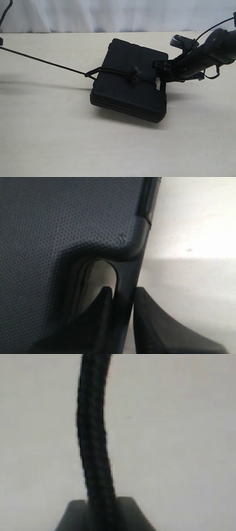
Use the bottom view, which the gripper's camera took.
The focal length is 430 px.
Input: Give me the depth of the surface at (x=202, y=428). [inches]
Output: 12.8 inches
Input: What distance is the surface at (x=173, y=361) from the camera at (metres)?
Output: 0.338 metres
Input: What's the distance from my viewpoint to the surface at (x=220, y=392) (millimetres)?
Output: 342 millimetres
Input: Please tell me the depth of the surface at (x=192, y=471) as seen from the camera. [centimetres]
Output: 31.1 centimetres
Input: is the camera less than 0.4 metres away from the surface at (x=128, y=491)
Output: Yep
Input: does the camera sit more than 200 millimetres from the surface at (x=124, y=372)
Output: Yep
